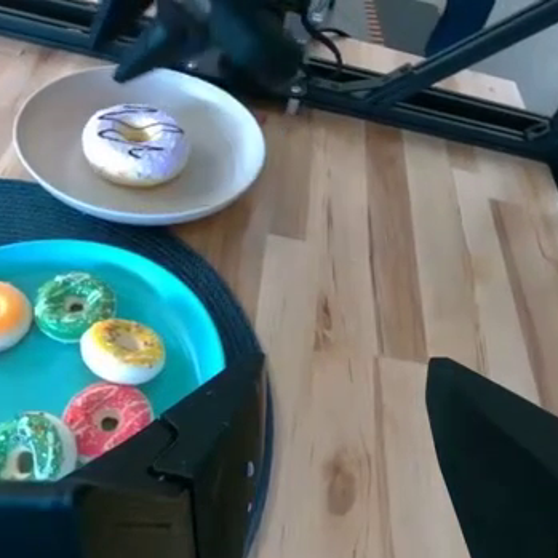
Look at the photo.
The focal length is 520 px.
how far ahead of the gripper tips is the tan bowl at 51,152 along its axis 0.331 m
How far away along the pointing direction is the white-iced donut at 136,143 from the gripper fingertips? 0.335 m
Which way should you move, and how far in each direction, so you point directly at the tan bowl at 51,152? left 0.220 m, up 0.020 m
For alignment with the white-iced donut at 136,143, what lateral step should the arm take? left 0.152 m
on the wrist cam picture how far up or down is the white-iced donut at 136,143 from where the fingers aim up 0.027 m
